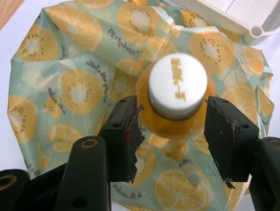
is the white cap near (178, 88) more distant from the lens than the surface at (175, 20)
No

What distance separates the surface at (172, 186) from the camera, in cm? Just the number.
15.8

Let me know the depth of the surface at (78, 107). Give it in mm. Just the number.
206

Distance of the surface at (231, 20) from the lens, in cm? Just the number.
22.3

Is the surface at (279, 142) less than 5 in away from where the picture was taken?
Yes

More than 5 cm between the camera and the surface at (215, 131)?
Yes

